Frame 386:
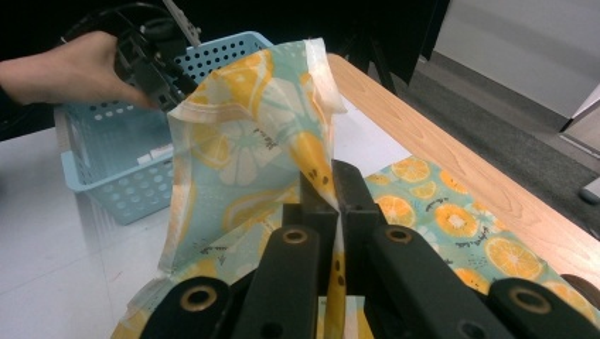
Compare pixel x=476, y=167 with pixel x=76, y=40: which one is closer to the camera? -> pixel x=76, y=40
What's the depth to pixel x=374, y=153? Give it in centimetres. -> approx. 42.8 centimetres
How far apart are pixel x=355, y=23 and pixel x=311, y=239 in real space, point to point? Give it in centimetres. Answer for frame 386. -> approx. 151.3 centimetres
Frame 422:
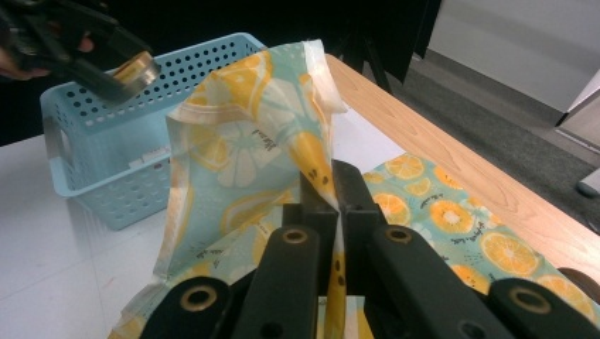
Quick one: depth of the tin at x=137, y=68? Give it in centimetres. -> approx. 29.6 centimetres
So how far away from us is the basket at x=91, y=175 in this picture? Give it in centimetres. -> approx. 38.2 centimetres
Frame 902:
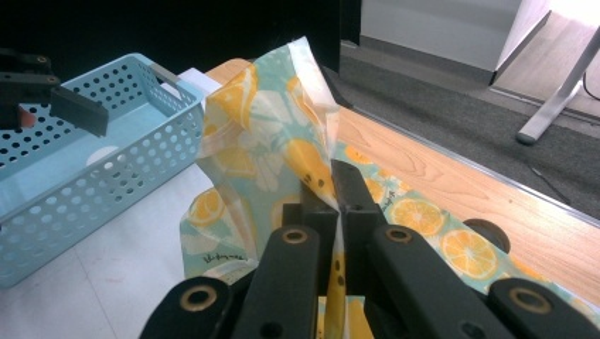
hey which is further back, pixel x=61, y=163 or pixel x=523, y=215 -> pixel x=61, y=163
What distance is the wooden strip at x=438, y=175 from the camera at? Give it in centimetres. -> approx. 37.5 centimetres
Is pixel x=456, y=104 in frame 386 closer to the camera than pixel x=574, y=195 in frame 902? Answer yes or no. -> no
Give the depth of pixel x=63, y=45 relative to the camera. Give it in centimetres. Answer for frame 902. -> approx. 78.6 centimetres
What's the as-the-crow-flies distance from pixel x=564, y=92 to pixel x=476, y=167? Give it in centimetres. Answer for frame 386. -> approx. 128.9 centimetres
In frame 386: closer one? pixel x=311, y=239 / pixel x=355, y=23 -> pixel x=311, y=239
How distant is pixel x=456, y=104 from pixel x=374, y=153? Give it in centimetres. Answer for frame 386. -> approx. 130.0 centimetres
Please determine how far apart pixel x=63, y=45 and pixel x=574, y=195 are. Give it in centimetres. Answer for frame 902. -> approx. 159.1 centimetres
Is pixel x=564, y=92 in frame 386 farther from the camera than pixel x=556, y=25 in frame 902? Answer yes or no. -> no
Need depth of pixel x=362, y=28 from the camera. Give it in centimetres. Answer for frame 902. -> approx. 175.3 centimetres
